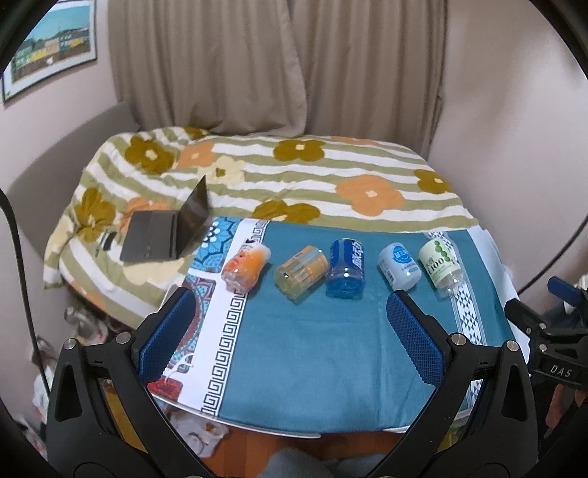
further back: the yellow-orange cup @ (x=300, y=271) or the spot at pixel (x=257, y=174) - The spot at pixel (x=257, y=174).
the blue-clothed table @ (x=301, y=353) compared to the open laptop @ (x=167, y=230), nearer - The blue-clothed table.
spatial distance the green-white cup @ (x=440, y=266) to the orange cup @ (x=245, y=267) - 351 mm.
less depth (the orange cup @ (x=245, y=267) vs the spot at pixel (x=443, y=138)) - The orange cup @ (x=245, y=267).
range the yellow-orange cup @ (x=300, y=271) to the blue-clothed table @ (x=301, y=353) - 130 mm.
true distance the white-blue cup @ (x=399, y=266) to the open laptop @ (x=167, y=230) - 775 mm.
camera-to-blue cup @ (x=346, y=267) distance - 347 mm.
